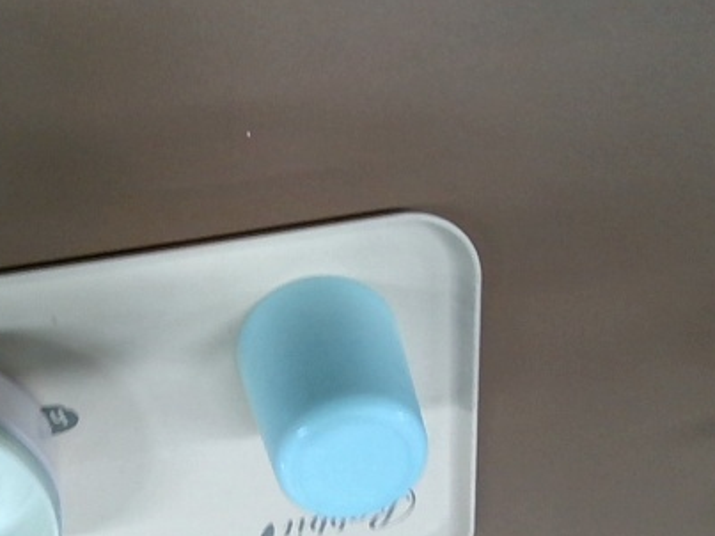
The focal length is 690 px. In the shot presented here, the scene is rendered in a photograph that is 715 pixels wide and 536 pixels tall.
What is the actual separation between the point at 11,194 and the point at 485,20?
19.6 cm

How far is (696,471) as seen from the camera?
16.05 inches

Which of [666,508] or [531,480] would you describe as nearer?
[531,480]

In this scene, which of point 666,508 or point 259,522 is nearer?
point 259,522

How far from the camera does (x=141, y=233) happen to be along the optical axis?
0.912 feet

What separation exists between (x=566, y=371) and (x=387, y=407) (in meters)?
0.153

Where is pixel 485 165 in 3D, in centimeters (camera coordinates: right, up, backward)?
(5.3, 4.3, -30.2)

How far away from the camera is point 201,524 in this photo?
34.2cm

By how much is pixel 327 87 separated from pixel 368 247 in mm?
69

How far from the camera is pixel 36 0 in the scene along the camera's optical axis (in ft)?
0.779

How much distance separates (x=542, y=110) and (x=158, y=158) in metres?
0.158

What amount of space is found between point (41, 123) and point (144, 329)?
0.094 metres

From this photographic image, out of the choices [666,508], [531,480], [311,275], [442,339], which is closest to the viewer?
[311,275]

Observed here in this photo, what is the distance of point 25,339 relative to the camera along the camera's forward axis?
0.282 meters

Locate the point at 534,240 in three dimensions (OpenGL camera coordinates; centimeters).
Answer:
(7.9, 1.2, -32.2)

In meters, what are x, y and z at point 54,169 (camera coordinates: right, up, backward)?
(-0.118, 0.038, -0.260)

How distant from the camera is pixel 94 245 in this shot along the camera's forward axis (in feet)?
0.904

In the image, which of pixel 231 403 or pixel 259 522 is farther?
pixel 259 522

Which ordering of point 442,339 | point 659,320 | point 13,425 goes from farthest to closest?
point 659,320 > point 442,339 > point 13,425

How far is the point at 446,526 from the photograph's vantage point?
38.1 centimetres

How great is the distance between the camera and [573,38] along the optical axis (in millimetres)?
289

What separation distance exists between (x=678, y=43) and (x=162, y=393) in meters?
0.265

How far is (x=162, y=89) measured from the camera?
10.19 inches
